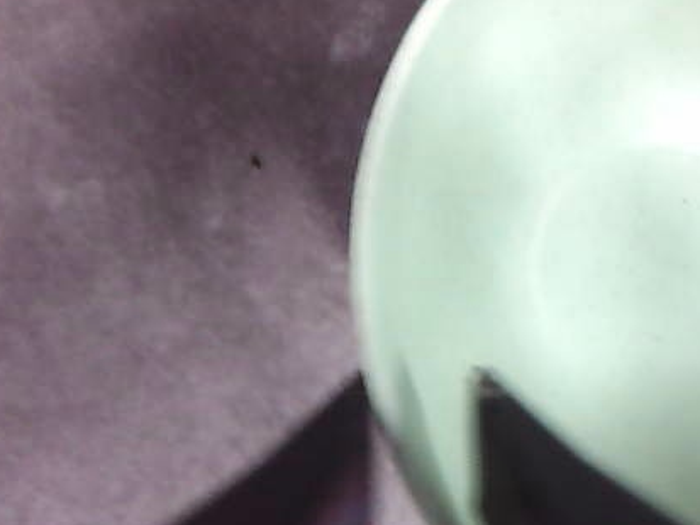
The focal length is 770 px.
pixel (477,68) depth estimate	150 millimeters.
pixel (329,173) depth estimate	234 millimeters.
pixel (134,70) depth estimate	237 millimeters.
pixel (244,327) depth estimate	231 millimeters.
